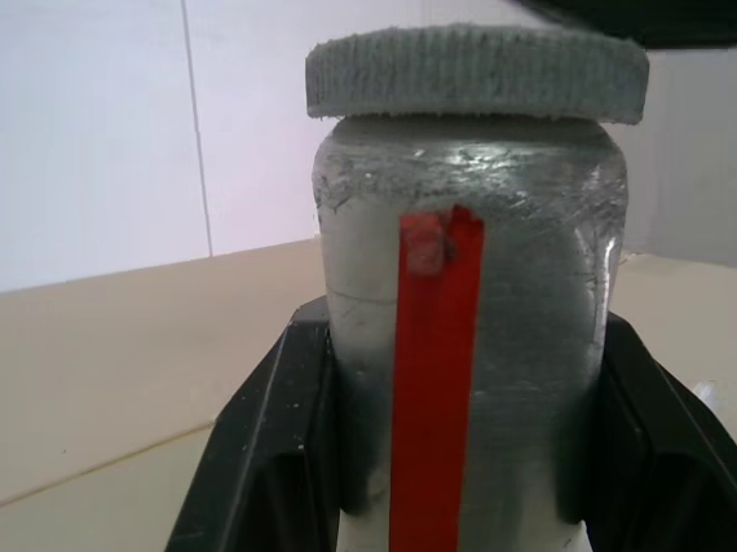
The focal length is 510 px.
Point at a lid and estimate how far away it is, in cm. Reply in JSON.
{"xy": [476, 73], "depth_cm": 5.6}
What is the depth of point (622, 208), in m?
0.065
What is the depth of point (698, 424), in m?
0.061
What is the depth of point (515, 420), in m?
0.064
